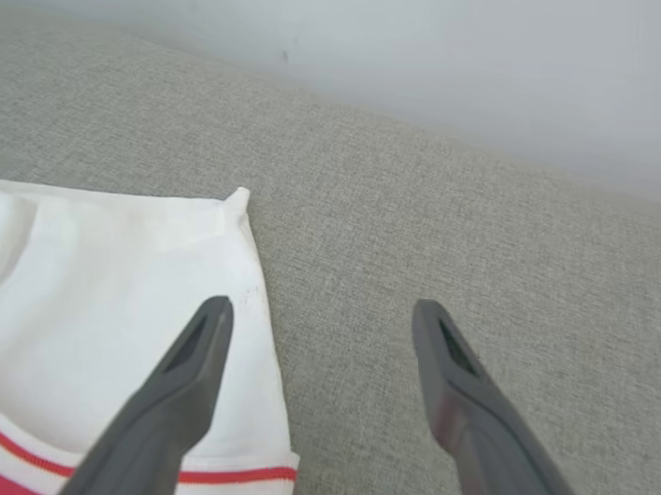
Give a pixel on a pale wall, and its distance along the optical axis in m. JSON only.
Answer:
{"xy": [570, 22], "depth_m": 0.335}

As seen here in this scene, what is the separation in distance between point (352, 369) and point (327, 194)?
9.0cm

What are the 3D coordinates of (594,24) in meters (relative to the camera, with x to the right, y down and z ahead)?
(0.192, -0.163, 0.330)

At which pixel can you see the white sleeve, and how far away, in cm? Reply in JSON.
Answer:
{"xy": [103, 283], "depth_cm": 19.1}

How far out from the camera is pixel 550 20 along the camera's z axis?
338mm

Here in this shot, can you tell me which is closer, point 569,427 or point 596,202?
point 569,427

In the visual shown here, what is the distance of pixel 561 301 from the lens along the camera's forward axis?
0.708 ft

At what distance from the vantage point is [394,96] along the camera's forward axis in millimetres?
452

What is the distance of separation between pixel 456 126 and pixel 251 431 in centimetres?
37.6

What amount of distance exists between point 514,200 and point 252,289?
0.148 metres

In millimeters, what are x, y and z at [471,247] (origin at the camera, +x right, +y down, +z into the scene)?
(69, 0, 225)

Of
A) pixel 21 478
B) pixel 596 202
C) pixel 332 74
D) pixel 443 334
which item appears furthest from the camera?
pixel 332 74

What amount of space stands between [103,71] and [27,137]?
6.3 centimetres

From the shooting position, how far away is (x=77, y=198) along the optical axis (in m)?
0.207

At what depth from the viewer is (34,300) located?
0.182 metres

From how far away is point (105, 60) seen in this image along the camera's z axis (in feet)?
0.912

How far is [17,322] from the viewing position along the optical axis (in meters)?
0.177

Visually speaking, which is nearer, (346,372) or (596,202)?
(346,372)

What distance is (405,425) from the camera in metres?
0.177
